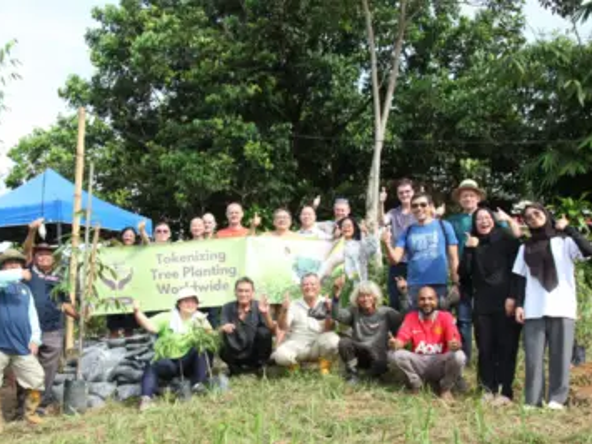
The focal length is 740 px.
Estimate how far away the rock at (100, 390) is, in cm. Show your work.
Edges: (88, 386), (115, 391)
True size: about 24.2 cm
Size in the image = sqrt((115 - 88)^2 + (391 - 386)^2) = 27 px
Distance from the camera = focal length * true size / size in the image = 740 * 24.2 / 27 = 663.3 cm
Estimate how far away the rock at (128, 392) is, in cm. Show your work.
Edges: (115, 393), (140, 389)
True size: about 22.2 cm
Size in the image = sqrt((140 - 115)^2 + (393 - 389)^2) = 25 px
Distance from the camera = focal length * true size / size in the image = 740 * 22.2 / 25 = 657.1 cm
